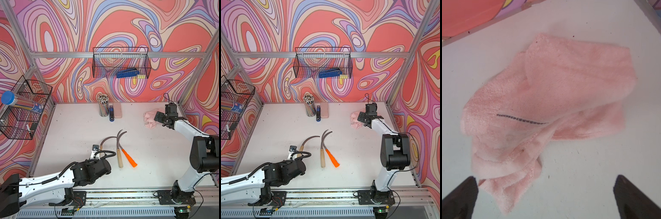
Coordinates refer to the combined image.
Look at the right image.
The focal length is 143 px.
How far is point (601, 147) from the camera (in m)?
0.201
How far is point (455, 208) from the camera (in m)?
0.072
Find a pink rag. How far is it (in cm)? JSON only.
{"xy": [548, 89], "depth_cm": 14.7}
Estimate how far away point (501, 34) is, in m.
0.283
